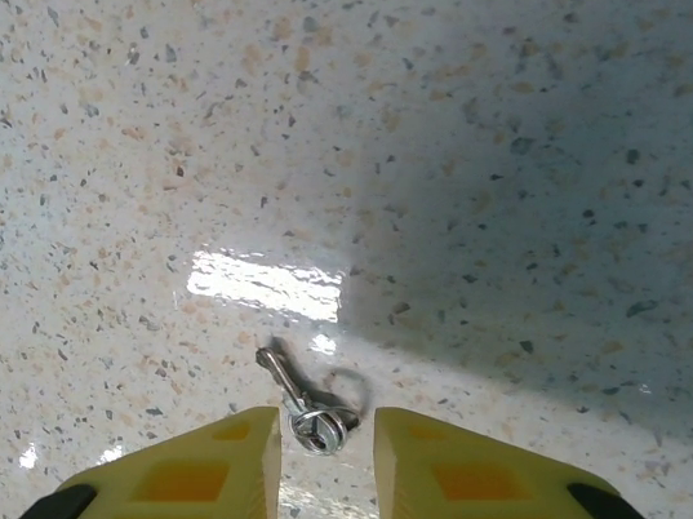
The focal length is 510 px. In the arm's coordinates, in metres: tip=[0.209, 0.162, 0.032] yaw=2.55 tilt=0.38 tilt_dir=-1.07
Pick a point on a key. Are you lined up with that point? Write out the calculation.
Key: at (305, 396)
Going straight down, the gripper lands at: (362, 367)
Error right in the picture ≈ -0.014 m
Error up in the picture ≈ -0.011 m
Picture right, in the arm's axes = (cos(yaw), sin(yaw)) = (cos(2.55), sin(2.55)) = (-0.830, 0.558)
Picture up, in the arm's axes = (-sin(yaw), cos(yaw)) = (-0.558, -0.830)
Move = error right * picture right + error up * picture up = -0.014 * (-0.830, 0.558) + (-0.011) * (-0.558, -0.830) = (0.018, 0.001) m
Goal = tip + move = (0.209, 0.162) + (0.018, 0.001) = (0.227, 0.163) m
Length of the move = sqrt(0.018^2 + 0.001^2) = 0.018 m
Lined up (within 0.02 m)? 0.018 < 0.02, so yes
